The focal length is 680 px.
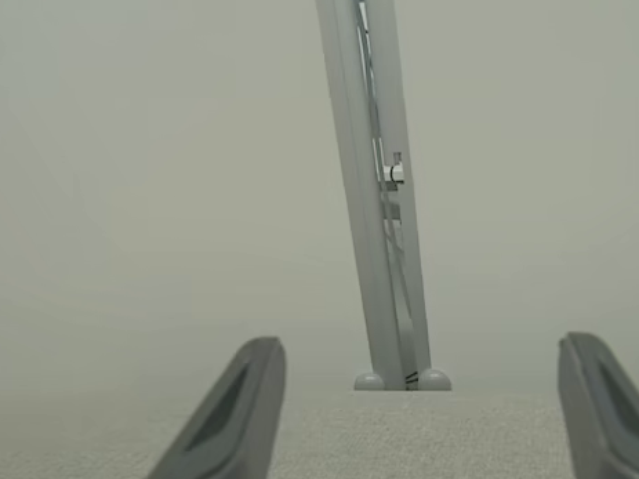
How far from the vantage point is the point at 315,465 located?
40.8 centimetres

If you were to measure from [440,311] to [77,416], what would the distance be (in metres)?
0.40

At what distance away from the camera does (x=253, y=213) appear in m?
0.80

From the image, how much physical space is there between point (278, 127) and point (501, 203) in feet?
0.83

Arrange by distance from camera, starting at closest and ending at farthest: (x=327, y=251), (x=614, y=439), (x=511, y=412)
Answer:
(x=614, y=439), (x=511, y=412), (x=327, y=251)

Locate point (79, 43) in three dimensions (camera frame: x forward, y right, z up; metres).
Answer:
(0.811, -0.261, 0.213)

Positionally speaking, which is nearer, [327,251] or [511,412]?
[511,412]

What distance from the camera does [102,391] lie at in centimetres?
95.9

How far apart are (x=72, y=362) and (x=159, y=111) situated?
38.0 centimetres

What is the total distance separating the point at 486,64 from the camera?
0.68 meters

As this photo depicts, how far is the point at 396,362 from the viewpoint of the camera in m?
0.81

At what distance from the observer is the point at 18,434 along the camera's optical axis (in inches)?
20.64

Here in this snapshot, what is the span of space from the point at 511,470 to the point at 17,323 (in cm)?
78.8

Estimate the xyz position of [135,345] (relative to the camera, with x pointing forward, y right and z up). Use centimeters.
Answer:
(91.6, -23.6, -14.0)

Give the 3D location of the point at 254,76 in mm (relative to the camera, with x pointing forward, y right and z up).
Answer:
(754, -66, 171)

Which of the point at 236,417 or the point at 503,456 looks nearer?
the point at 236,417

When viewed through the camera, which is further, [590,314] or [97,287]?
[97,287]

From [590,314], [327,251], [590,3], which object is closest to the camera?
[590,3]

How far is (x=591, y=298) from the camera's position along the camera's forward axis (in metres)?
0.70

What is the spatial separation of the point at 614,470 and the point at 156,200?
0.80 meters

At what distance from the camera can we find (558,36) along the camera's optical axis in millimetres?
642

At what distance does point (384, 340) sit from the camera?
80.1 centimetres

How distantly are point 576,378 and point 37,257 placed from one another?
92.0 centimetres
